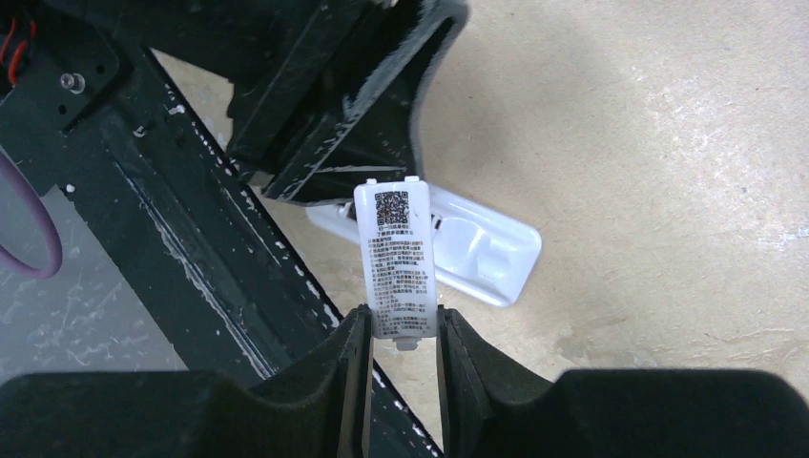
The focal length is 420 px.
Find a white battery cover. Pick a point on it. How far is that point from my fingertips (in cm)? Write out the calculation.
Where the fingertips would meet: pixel (406, 308), depth ≈ 14.8 cm
White battery cover: pixel (396, 259), depth ≈ 13.6 cm
Forward = object depth − fingertip depth = 13.6 − 14.8 = -1.2 cm
Right of the fingertips ≈ -0.3 cm
Down from the fingertips ≈ -1.8 cm
Distance = √(forward² + right² + down²) = √((-1.2)² + (-0.3)² + (-1.8)²) = 2.2 cm
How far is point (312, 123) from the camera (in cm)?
13.8
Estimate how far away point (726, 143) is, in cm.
21.1
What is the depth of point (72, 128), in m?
0.28
